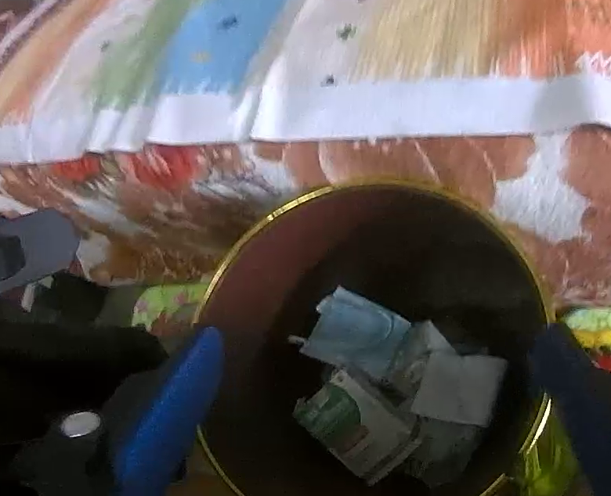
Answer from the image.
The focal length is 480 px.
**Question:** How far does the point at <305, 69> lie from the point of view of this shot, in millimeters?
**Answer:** 348 millimeters

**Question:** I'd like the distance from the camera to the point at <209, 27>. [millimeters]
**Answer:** 446 millimeters

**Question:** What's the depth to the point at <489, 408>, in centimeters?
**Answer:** 35.7 centimeters

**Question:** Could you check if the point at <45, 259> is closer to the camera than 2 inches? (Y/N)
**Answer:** N

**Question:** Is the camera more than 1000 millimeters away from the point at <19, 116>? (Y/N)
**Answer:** N

